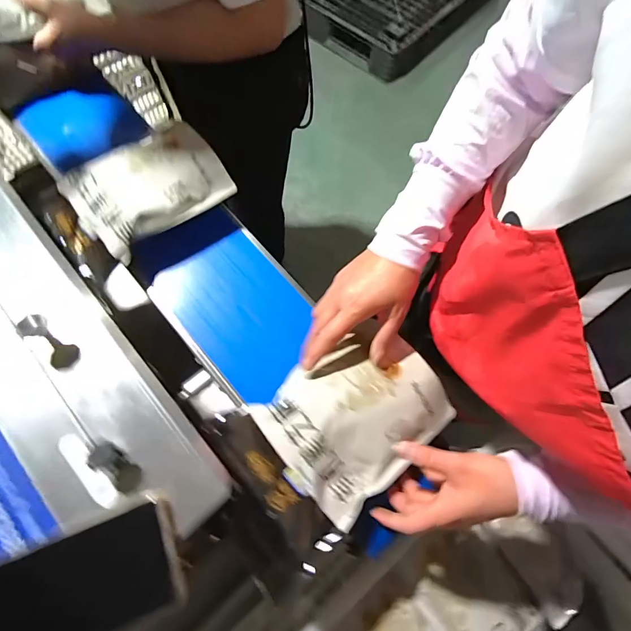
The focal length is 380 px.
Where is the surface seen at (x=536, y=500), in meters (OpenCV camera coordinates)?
(0.181, 0.151, 0.308)

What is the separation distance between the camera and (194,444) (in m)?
0.314

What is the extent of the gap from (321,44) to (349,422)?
2173 millimetres

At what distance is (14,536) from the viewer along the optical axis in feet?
0.870

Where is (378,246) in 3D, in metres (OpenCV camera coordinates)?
(0.062, -0.068, 0.370)

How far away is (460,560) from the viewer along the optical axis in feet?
1.552

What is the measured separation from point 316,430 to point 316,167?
1402mm

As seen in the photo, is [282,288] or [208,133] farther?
[208,133]

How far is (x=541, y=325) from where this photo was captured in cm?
22.8

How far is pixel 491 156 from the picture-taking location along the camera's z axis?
34.0 centimetres

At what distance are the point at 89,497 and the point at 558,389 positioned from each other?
1.077ft

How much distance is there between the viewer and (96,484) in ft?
0.924

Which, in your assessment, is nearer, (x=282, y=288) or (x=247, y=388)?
(x=247, y=388)

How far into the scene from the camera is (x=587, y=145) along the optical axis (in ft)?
0.549

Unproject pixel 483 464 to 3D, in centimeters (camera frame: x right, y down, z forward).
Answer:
(14.7, 13.0, 32.9)

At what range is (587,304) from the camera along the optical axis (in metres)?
0.198

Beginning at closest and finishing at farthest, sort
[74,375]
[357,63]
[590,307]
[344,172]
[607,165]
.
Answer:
[607,165] < [590,307] < [74,375] < [344,172] < [357,63]

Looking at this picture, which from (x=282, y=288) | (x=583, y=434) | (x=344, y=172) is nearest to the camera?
(x=583, y=434)

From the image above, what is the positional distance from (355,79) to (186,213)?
179.3 centimetres

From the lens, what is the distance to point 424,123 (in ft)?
5.978

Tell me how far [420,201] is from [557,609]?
1.695 feet

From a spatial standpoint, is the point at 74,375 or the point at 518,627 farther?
the point at 518,627

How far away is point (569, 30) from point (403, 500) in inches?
15.61
